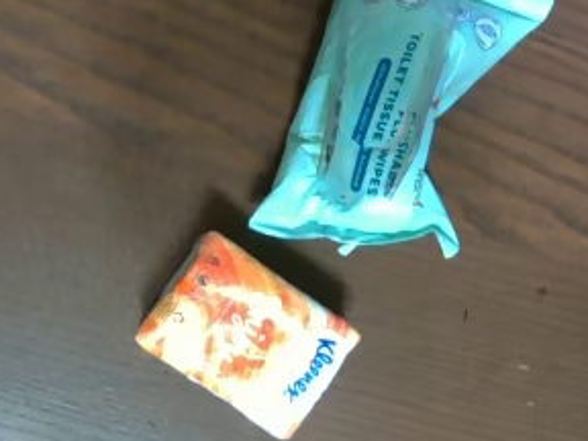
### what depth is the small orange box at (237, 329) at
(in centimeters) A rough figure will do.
About 26 cm.

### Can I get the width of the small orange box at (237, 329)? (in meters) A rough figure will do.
About 0.05 m.

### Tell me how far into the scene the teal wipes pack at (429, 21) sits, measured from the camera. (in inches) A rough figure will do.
About 10 in.

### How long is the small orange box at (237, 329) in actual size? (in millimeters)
About 73 mm.

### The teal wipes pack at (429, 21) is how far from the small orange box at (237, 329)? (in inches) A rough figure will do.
About 5 in.

